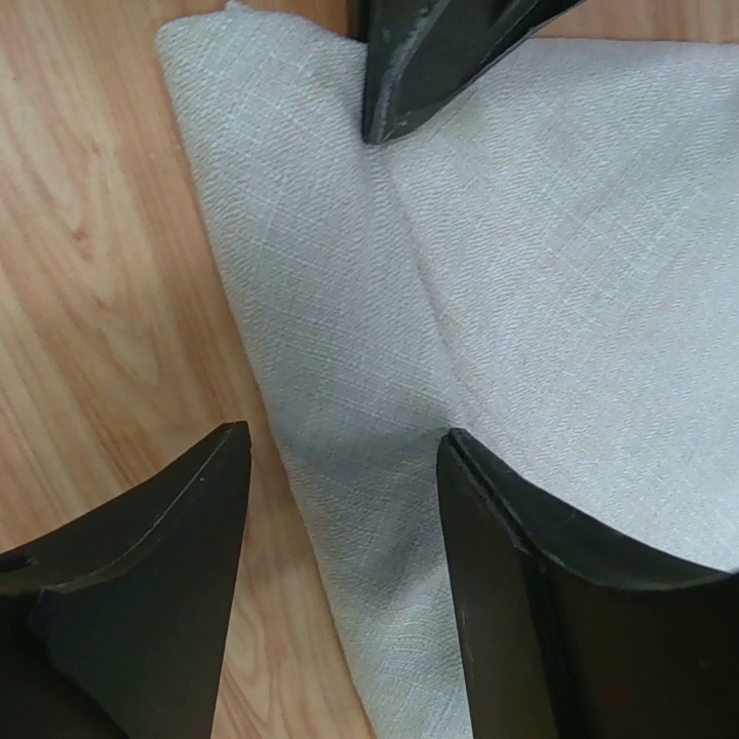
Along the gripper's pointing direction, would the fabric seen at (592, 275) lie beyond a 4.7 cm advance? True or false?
true
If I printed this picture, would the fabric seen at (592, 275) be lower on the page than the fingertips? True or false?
false
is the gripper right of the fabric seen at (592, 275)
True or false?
false
